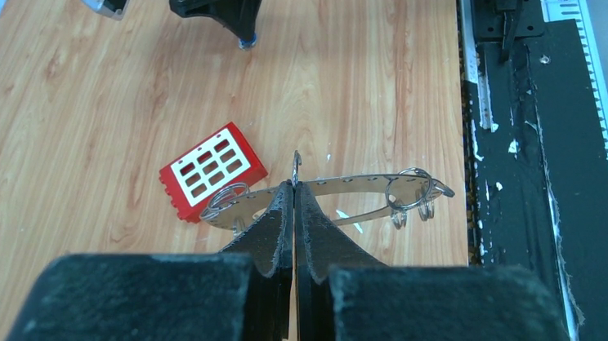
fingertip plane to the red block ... 13.7 centimetres
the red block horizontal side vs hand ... left
